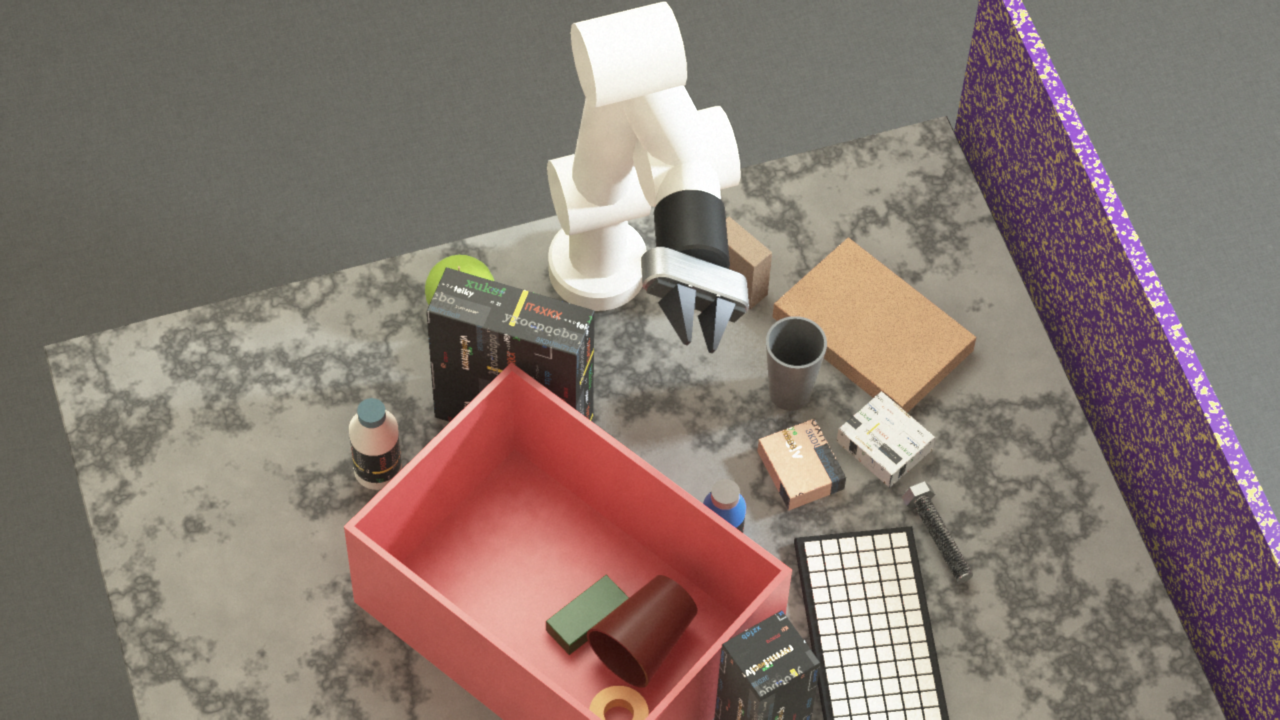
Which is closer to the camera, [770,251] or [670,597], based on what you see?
[670,597]

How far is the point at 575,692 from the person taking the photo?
3.105m

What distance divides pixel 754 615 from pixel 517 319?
0.402m

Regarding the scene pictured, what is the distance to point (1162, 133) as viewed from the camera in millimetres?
4401

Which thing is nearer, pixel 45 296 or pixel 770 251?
pixel 770 251

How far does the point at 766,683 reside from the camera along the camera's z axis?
2899 mm

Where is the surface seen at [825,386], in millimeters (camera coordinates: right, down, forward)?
(209, 30, 3312)

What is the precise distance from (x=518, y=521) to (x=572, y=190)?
0.365 m

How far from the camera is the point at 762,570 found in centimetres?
303.0

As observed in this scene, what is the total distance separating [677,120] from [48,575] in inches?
55.89

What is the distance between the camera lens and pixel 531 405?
314.3 centimetres

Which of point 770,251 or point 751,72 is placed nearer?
point 770,251

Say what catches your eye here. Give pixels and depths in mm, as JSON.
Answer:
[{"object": "box", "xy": [877, 326], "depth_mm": 3319}, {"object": "cup", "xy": [794, 360], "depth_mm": 3291}]

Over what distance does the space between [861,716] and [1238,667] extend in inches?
15.76

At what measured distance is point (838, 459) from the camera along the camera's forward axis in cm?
326.3

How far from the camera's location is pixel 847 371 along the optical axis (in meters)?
3.308

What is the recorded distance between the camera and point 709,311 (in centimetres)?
296.0

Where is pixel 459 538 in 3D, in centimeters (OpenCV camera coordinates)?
(-19.6, 19.4, 319.8)
